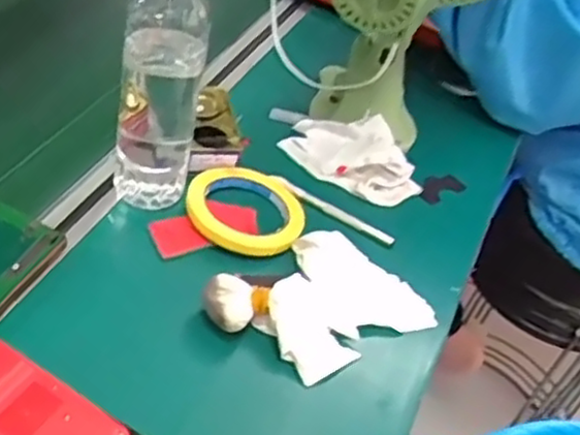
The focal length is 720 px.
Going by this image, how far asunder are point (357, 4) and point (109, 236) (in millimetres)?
283

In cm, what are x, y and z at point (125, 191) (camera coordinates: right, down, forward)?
(-14.5, -2.3, 62.2)

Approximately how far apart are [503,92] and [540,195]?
0.190 metres

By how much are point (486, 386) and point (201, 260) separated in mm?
1021

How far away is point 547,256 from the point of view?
1027 millimetres

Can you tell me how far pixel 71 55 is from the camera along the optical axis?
128.5 cm

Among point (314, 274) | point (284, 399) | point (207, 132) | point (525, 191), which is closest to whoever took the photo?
point (284, 399)

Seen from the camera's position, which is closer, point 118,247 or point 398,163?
point 118,247

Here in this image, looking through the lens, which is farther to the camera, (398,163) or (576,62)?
(576,62)

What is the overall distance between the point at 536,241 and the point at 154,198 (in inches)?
23.65

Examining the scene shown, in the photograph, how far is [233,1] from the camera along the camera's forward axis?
4.998ft

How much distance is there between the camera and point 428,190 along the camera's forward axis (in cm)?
74.8

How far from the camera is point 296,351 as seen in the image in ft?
1.771

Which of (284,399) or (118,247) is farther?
(118,247)

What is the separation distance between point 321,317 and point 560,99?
463 millimetres

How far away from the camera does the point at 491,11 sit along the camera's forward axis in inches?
30.61

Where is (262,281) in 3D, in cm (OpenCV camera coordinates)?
(-2.3, 5.3, 59.1)

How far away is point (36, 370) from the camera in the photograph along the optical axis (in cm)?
45.1

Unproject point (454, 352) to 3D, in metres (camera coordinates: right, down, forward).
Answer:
(0.318, 0.266, 1.440)

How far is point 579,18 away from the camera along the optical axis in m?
0.784

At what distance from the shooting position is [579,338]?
1087 millimetres

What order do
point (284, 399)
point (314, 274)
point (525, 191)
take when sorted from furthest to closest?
point (525, 191) > point (314, 274) > point (284, 399)

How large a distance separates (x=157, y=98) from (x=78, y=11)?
0.804 meters
